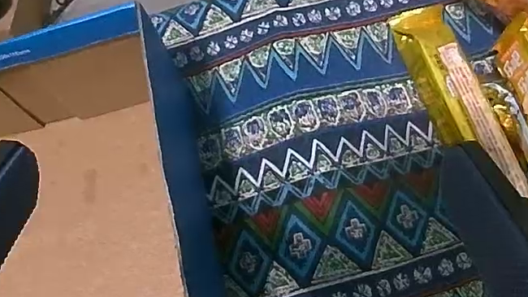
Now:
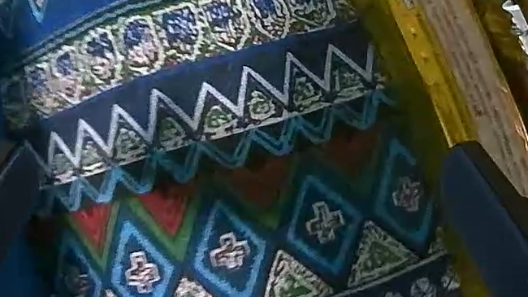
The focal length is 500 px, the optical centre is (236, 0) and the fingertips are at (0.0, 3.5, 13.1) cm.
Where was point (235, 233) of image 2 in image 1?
[358, 219]
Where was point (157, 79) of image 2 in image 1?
[316, 134]
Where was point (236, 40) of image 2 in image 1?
[358, 116]
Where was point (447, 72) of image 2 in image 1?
[474, 130]
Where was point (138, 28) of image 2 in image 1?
[304, 106]
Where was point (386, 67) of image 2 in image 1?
[440, 133]
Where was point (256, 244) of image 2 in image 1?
[369, 226]
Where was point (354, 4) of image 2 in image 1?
[422, 100]
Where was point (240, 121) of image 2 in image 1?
[361, 159]
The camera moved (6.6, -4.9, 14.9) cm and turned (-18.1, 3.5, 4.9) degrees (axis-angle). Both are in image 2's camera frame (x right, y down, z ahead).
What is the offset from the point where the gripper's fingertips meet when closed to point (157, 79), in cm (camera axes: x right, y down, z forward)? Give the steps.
Same point in image 1: (316, 134)
Lens distortion: small
With the camera's turn undone = (316, 134) rotated by (18.1, -3.5, -4.9) degrees = (287, -33)
Shift in x = 287 - 157 = 130 px
Pixels from centre = 287 - 236 = 51 px
Depth = (focal length * move right - pixels from centre * move ahead) / shift = (500 * 6.6 - 51 * 14.9) / 130 = (3300 - 759.9) / 130 = 2540.1 / 130 = 19.5 cm
Right of the camera = (x - centre x) * depth / focal length = (157 - 236) * 19.5 / 500 = -3.1 cm
Down from the camera = (y - centre y) * depth / focal length = (79 - 0) * 19.5 / 500 = 3.1 cm
Offset = (right, down, depth) - fingertips = (-3.1, 3.1, 19.5) - (0.0, 3.5, 13.1) = (-3.1, -0.4, 6.4) cm
Between the fingers? no
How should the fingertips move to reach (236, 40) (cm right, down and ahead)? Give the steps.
Same point in image 1: (358, 116)
Lens distortion: too large to triangulate
Depth by eye: about 19.4 cm
Right of the camera = (x - centre x) * depth / focal length = (236 - 236) * 19.4 / 500 = 0.0 cm
Down from the camera = (y - centre y) * depth / focal length = (40 - 0) * 19.4 / 500 = 1.6 cm
Offset = (right, down, depth) - fingertips = (0.0, 1.6, 19.4) - (0.0, 3.5, 13.1) = (0.0, -1.9, 6.3) cm
Between the fingers? no
